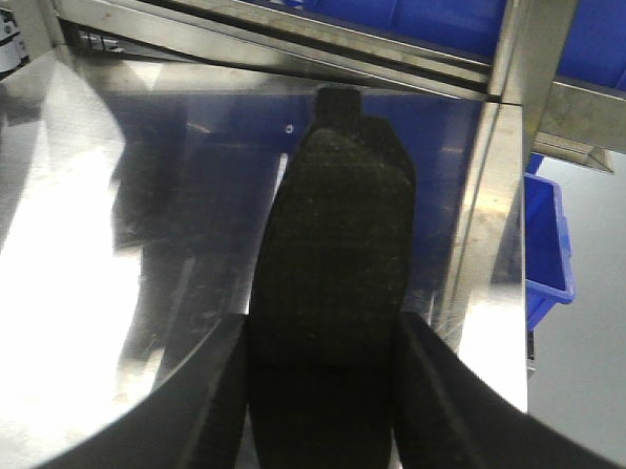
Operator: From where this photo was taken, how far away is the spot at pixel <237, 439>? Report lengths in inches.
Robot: Its depth is about 4.3 inches.
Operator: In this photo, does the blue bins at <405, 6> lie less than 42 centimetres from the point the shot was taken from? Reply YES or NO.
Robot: NO
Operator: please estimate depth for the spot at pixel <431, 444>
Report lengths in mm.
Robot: Depth: 84 millimetres.
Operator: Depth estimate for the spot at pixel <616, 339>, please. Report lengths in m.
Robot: Somewhere near 1.391 metres.
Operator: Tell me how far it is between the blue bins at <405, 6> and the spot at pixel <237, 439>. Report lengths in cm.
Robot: About 64.5 centimetres.
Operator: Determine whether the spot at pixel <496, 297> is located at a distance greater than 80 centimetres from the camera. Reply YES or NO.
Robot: NO
